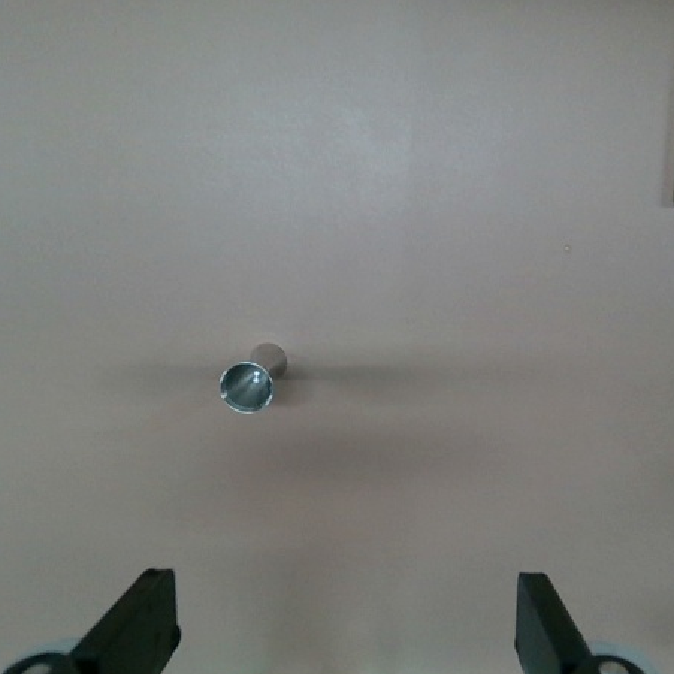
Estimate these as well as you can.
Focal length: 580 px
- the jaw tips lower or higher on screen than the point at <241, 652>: Higher.
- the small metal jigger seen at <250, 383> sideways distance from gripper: Left by 11 centimeters.
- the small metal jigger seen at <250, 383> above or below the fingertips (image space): Above.
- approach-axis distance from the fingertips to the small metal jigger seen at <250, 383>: 37 centimeters.
